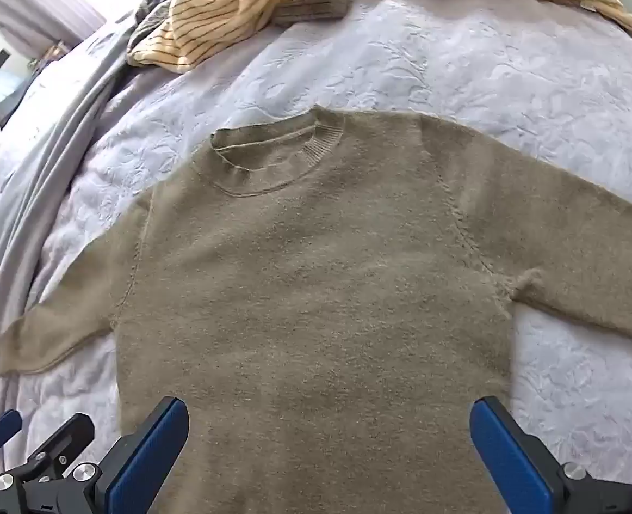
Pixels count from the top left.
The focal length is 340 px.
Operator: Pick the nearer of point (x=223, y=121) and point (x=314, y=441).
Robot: Point (x=314, y=441)
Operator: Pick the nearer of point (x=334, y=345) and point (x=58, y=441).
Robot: Point (x=58, y=441)
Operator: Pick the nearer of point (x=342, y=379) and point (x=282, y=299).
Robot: Point (x=342, y=379)
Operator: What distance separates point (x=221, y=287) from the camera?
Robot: 323 millimetres
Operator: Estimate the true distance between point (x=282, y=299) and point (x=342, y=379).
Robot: 89 millimetres
